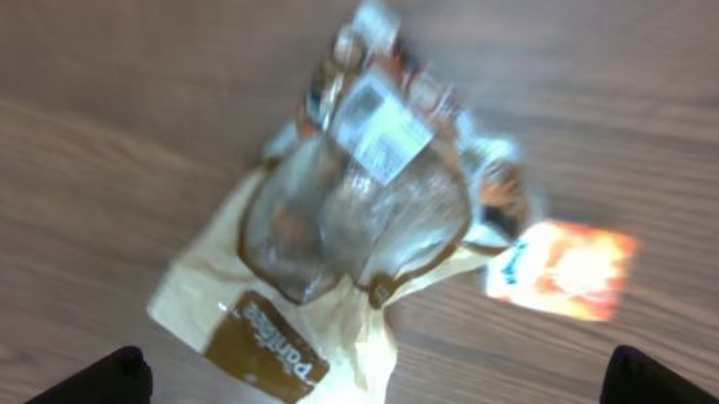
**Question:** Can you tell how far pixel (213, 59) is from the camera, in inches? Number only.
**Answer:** 10.2

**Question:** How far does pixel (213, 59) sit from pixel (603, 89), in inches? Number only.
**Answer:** 9.0

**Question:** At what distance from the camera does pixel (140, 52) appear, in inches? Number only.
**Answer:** 10.1

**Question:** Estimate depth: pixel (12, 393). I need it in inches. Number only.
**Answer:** 11.5

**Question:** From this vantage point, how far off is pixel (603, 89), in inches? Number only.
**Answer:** 10.4

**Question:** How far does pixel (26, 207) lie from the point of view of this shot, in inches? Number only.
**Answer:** 10.7

